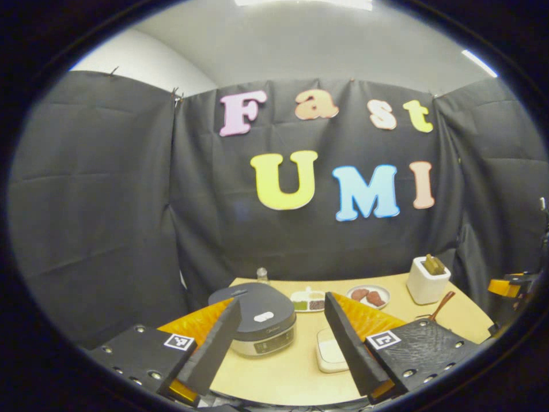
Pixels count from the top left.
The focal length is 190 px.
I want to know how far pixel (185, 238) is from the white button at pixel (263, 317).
33.6 inches
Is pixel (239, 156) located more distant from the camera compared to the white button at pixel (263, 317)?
Yes
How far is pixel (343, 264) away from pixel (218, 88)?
60.9 inches
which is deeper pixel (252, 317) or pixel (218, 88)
Pixel (218, 88)
